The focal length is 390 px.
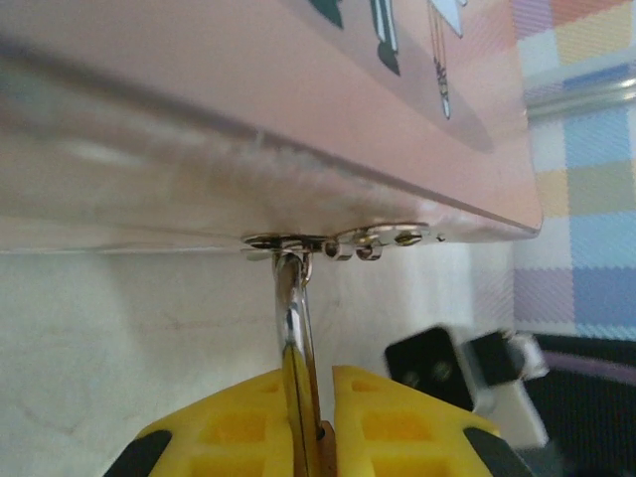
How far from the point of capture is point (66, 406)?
0.100 m

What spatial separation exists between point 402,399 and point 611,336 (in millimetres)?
657

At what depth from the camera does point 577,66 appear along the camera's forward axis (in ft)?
2.042

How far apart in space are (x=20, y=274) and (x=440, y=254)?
0.307 meters

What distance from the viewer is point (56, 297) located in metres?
0.100

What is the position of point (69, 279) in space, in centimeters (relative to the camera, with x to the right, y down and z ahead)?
(-6.5, 1.1, 10.3)

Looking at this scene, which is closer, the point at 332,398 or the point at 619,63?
the point at 332,398

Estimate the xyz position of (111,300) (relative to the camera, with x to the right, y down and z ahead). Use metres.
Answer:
(-0.058, 0.018, 0.112)

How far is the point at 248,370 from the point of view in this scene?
15.2 cm

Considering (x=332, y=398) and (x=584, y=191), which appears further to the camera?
(x=584, y=191)

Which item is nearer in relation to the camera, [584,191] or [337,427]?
[337,427]

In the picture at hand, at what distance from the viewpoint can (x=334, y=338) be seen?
200 mm

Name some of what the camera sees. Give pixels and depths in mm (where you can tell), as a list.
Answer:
- padlock [294,324]: 74 mm
- metal hasp [343,238]

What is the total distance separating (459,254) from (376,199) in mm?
344

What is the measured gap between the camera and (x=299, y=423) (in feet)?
0.220

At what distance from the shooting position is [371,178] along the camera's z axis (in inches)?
2.42

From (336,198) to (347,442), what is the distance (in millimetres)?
39

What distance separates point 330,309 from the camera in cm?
20.0
